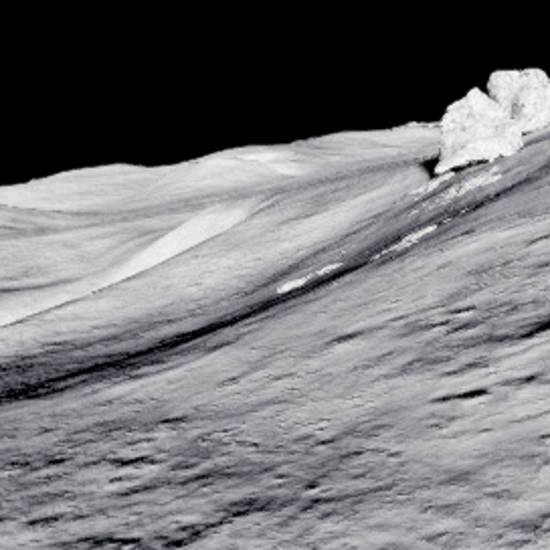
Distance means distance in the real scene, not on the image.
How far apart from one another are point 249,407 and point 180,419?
2.62m

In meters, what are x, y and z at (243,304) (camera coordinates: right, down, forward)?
(-2.13, 2.32, 45.50)

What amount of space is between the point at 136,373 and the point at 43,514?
1423cm

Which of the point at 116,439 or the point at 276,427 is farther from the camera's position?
the point at 116,439

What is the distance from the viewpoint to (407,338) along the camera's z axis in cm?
2023

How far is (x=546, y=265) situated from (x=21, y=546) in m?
17.9

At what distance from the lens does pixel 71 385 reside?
110 feet

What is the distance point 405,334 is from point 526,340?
449cm

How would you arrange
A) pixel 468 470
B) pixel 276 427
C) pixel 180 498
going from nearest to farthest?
pixel 468 470, pixel 180 498, pixel 276 427

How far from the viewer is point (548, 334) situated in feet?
55.0

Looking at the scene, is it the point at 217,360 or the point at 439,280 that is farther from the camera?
the point at 217,360

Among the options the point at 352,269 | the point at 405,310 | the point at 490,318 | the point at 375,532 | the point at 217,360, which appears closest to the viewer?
the point at 375,532

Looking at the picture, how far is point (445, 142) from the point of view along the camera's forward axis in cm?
5813

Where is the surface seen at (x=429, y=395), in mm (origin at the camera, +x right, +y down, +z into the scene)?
(3870, 3035, 15789)

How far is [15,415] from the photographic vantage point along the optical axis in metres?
29.6

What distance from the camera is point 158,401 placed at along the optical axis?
23641 millimetres

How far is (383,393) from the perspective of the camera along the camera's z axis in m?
16.9

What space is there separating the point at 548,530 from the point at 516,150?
49825mm

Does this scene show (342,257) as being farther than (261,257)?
No

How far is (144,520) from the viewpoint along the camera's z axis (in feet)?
46.9

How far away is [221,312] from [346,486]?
33.6m

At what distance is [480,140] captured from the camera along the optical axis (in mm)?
55310

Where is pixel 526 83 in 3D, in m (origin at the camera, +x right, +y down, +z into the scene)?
(23.68, -17.05, 65.44)
